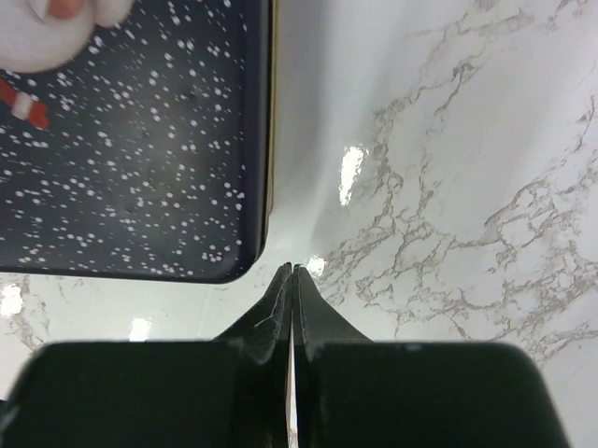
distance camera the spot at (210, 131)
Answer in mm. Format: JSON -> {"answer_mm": 104}
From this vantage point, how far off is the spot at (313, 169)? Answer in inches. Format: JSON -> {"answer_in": 6.8}
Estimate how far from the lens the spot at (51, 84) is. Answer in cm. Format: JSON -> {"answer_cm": 10.1}
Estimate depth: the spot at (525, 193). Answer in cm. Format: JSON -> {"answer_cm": 17.5}
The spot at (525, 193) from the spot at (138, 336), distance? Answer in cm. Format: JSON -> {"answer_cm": 21.6}
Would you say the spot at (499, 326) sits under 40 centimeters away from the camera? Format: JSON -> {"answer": true}
